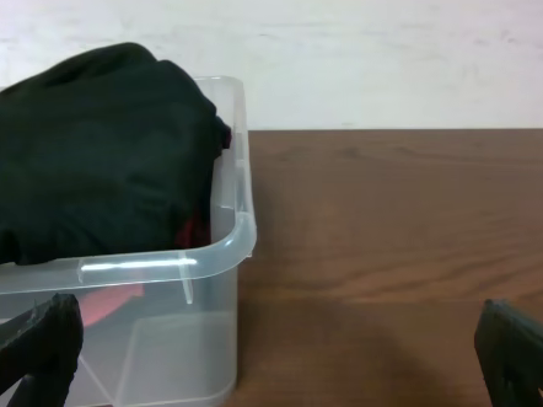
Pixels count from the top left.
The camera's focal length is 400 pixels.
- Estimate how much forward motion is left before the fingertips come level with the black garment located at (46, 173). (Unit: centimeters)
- 12.9 cm
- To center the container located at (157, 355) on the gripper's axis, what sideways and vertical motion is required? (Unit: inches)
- 2.7 in to the left; 4.3 in down
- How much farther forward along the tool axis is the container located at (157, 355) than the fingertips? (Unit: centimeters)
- 9.0 cm
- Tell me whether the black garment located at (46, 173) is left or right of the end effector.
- left
